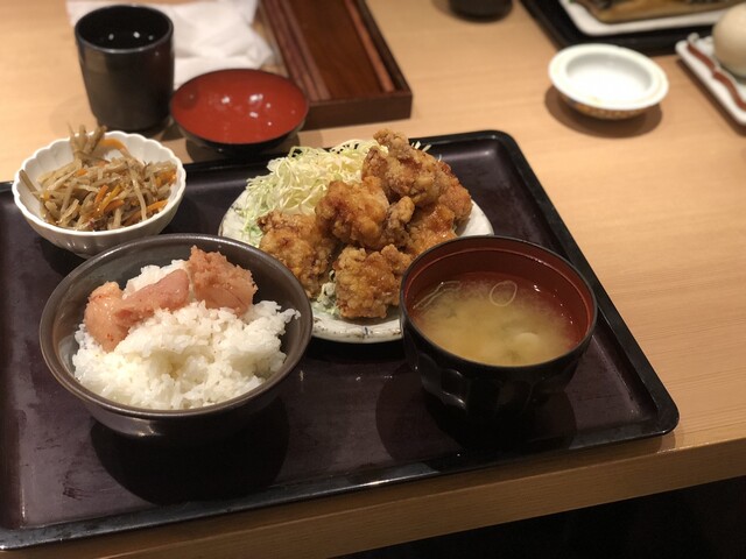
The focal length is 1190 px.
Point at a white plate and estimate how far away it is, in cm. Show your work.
Position in the image: (356, 326)
Endpoints: (218, 233), (491, 233)
Apparent span = 491 - 218 = 273 px
Physical span ~ 17.0 cm
Depth = focal length * physical span / apparent span = 1190 * 17.0 / 273 = 74.1 cm
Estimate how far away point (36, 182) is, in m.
0.813
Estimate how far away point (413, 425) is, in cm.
70.5
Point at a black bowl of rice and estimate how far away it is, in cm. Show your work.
Position in the image: (177, 344)
Endpoints: (42, 351), (310, 334)
Apparent span = sqrt((310 - 42)**2 + (351 - 334)**2) = 269 px
Physical span ~ 15.4 cm
Depth = focal length * physical span / apparent span = 1190 * 15.4 / 269 = 68.1 cm
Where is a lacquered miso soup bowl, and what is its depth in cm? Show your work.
Position in the image: (495, 339)
Endpoints: (402, 320), (593, 327)
Apparent span = sqrt((593 - 402)**2 + (327 - 320)**2) = 191 px
Physical span ~ 11.1 cm
Depth = focal length * physical span / apparent span = 1190 * 11.1 / 191 = 69.2 cm
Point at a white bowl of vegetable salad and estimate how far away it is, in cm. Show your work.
Position in the image: (99, 190)
Endpoints: (13, 198), (185, 181)
Apparent span = sqrt((185 - 13)**2 + (198 - 181)**2) = 173 px
Physical span ~ 11.7 cm
Depth = focal length * physical span / apparent span = 1190 * 11.7 / 173 = 80.5 cm
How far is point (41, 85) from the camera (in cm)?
99.1
